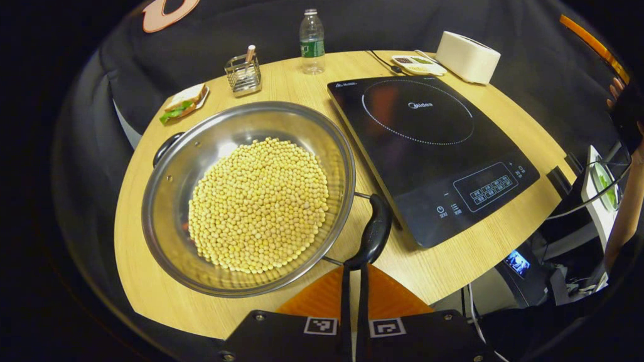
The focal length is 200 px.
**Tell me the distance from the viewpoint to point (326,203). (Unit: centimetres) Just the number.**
23.3

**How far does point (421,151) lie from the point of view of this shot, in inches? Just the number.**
9.1

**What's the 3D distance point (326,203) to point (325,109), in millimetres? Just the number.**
243

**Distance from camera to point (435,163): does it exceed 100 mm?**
Yes

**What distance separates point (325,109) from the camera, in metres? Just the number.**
0.381

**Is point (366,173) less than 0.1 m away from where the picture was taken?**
No

